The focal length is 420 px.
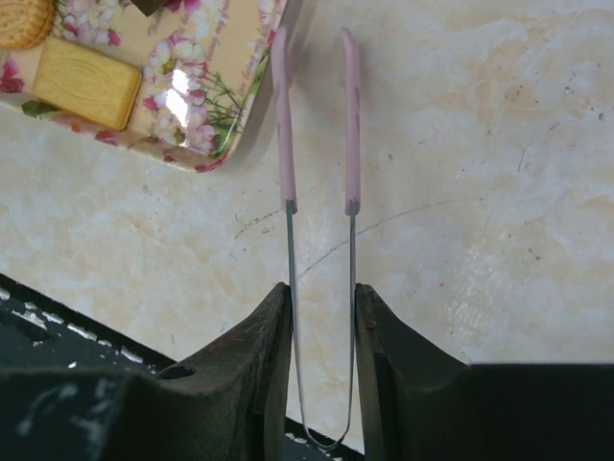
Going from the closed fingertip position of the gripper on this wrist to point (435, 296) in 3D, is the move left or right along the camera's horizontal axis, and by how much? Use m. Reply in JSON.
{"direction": "right", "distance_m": 0.061}

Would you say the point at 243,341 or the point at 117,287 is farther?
the point at 117,287

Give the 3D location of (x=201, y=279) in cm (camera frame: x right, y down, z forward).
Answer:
(-5.9, 2.8, 24.0)

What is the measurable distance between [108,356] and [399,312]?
17.3 cm

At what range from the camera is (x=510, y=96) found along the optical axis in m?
0.200

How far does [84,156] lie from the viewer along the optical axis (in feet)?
0.817

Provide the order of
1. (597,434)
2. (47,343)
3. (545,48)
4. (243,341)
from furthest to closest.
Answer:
(47,343) > (545,48) > (243,341) > (597,434)

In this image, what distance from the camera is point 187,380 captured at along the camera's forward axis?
0.219ft

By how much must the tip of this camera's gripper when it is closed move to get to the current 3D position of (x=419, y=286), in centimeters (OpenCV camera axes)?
(5.3, 0.8, 6.8)

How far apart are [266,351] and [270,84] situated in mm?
172

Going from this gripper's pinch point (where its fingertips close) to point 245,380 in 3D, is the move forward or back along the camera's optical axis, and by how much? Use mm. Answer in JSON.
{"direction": "back", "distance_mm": 81}

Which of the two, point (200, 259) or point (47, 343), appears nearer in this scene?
point (200, 259)

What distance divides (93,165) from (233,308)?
0.116 meters

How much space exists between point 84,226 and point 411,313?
195mm

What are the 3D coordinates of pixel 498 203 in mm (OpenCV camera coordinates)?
(98, -14, 205)

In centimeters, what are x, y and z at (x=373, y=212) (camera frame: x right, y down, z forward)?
(3.6, -0.9, 21.8)

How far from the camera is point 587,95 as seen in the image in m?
0.193

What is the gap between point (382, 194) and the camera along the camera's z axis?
217mm

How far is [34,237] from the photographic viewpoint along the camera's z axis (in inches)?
10.23

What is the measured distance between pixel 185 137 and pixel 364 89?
0.100 m

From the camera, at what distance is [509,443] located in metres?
0.030

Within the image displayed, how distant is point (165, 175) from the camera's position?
240 millimetres

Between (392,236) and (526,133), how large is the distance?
0.085 meters

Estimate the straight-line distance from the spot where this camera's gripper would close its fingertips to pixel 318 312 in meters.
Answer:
0.083

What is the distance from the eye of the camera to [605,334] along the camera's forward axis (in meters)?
0.199

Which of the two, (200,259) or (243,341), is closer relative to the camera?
(243,341)

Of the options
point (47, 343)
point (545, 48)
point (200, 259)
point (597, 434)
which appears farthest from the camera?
point (47, 343)
